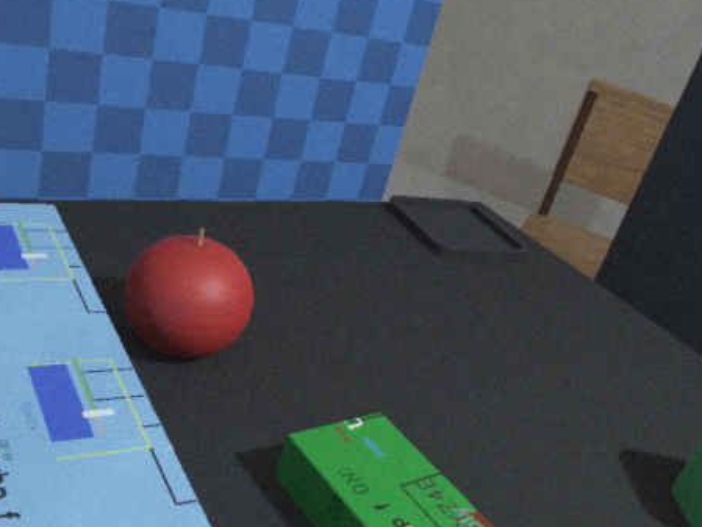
The camera is separated from the spot at [335, 21] by 35.1 inches.
A straight line from the tray at [457, 229] to the spot at [335, 21] would be 10.8 inches long.
In this image, the depth of the tray at [457, 229] is roughly 31.3 inches.
